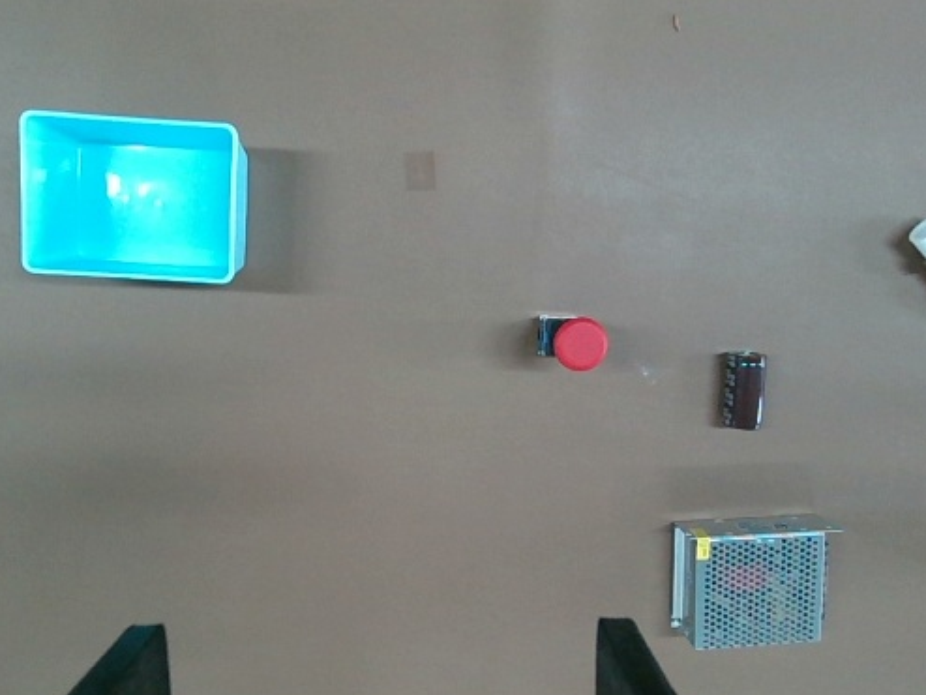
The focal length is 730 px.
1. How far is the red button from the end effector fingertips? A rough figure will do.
~38 cm
